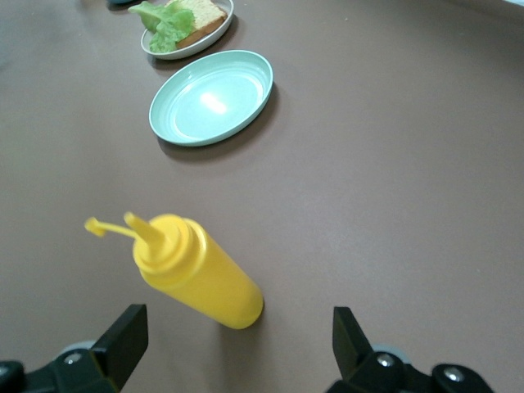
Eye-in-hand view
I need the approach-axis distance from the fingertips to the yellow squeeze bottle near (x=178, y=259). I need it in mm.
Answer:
The yellow squeeze bottle near (x=178, y=259): 20 mm.
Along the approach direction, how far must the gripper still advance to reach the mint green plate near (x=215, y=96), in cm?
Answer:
That'd be 35.4 cm.
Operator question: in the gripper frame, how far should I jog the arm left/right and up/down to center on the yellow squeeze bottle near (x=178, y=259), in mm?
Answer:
The gripper should go 37 mm left and 22 mm up.
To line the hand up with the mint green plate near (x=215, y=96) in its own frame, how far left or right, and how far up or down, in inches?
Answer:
In the tool frame, pointing the fingers straight at the mint green plate near (x=215, y=96) calls for a shift of 2.4 in left and 7.0 in up.
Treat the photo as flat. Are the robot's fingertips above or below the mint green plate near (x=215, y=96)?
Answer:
In the photo, the robot's fingertips are below the mint green plate near (x=215, y=96).
